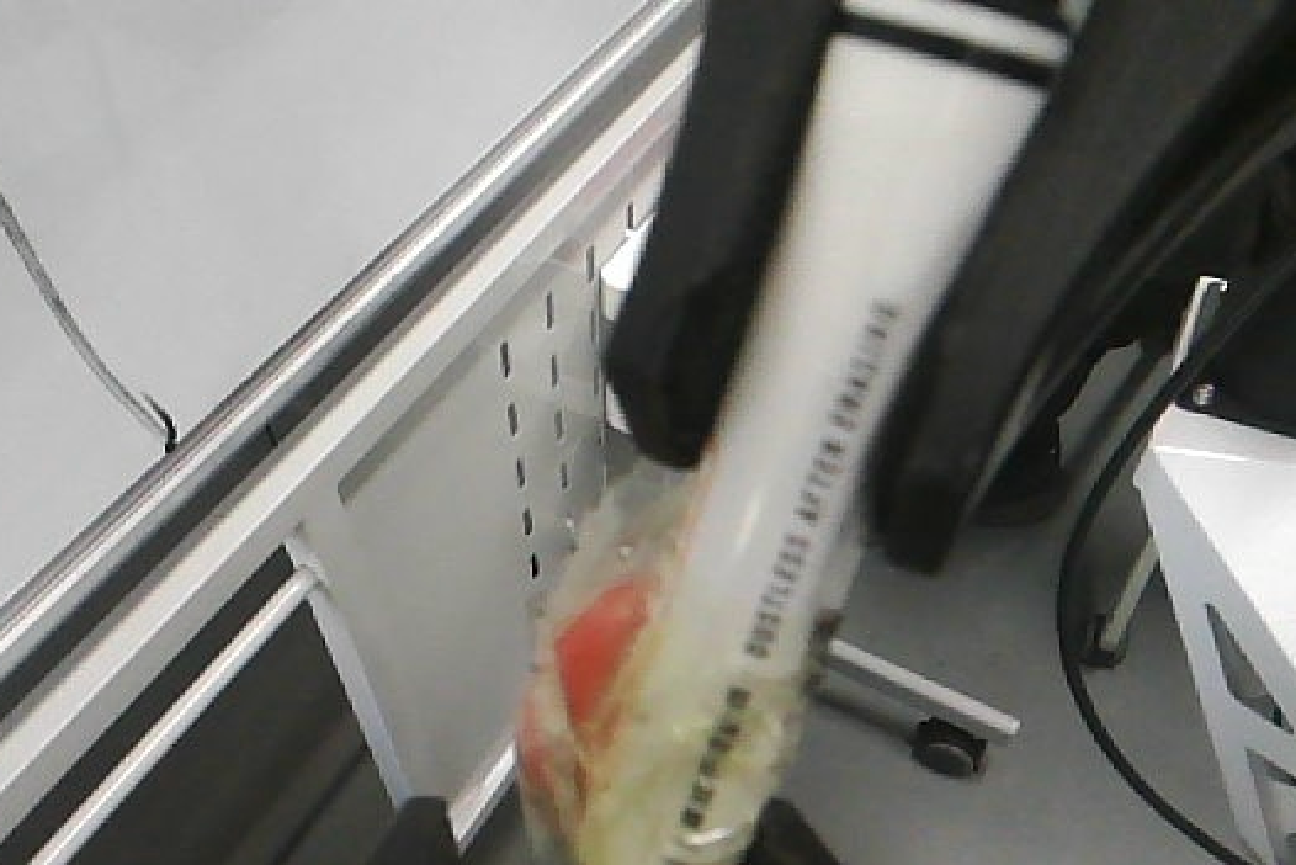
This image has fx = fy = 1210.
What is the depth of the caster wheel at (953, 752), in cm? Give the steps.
Real span ≈ 7.3 cm
Edge pixels: (914, 733), (982, 767)
Span in the image = √((982 − 914)² + (767 − 733)²) = 76 px
Depth = focal length × real span / span in the image = 1210 × 7.3 / 76 = 116.2 cm
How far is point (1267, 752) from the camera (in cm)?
50.4
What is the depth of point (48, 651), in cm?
38.5
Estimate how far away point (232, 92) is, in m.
0.367
